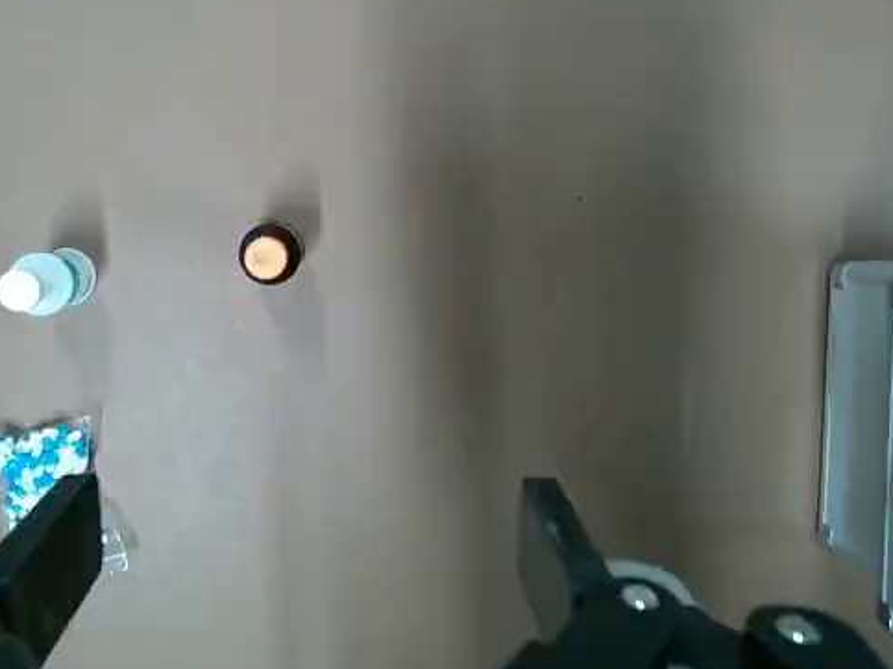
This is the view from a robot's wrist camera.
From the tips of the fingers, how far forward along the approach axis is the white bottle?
35.6 centimeters

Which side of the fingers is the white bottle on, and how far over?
Left: 21.1 centimeters

